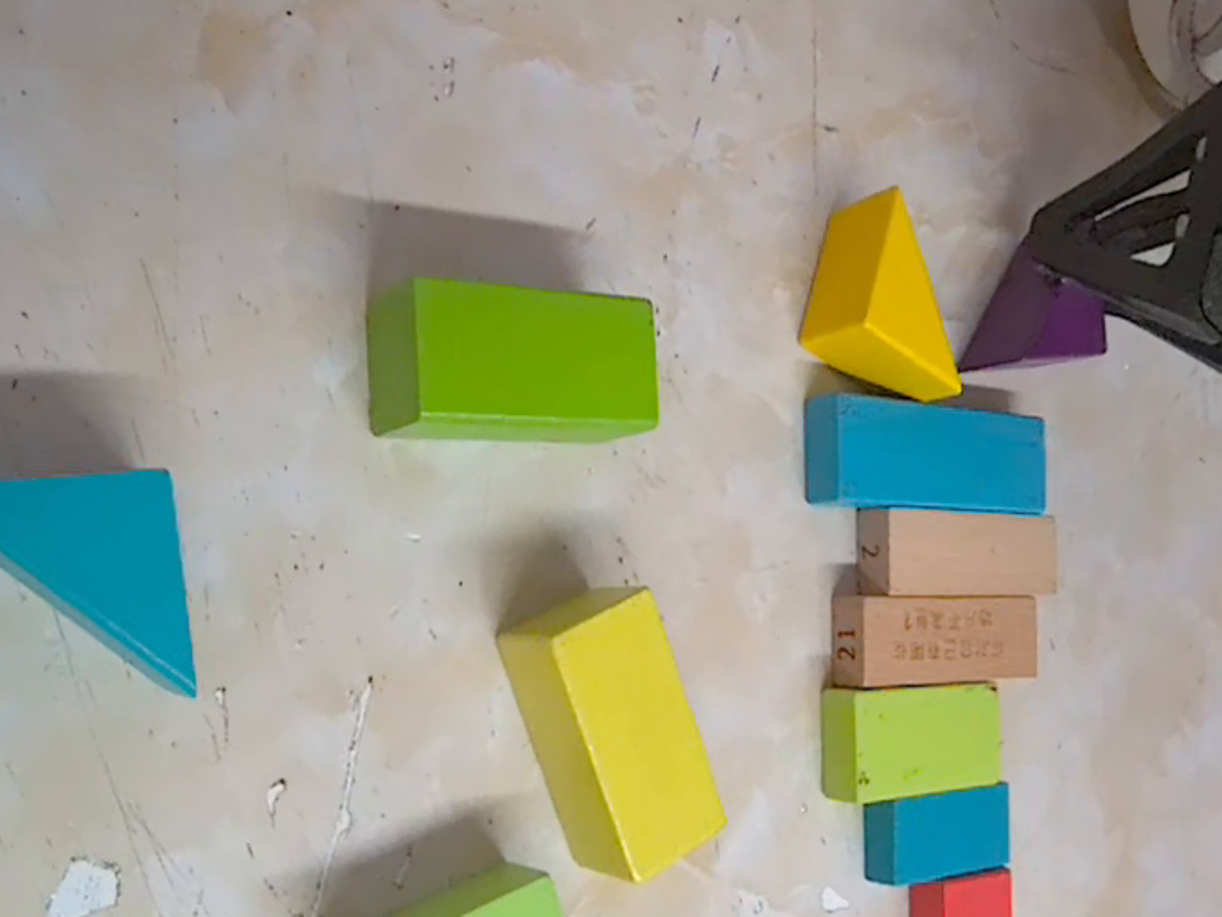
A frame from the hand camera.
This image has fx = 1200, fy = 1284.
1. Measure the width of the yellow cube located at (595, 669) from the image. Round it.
roughly 4 cm
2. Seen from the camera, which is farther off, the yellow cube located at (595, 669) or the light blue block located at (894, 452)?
the light blue block
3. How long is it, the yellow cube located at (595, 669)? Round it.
roughly 6 cm
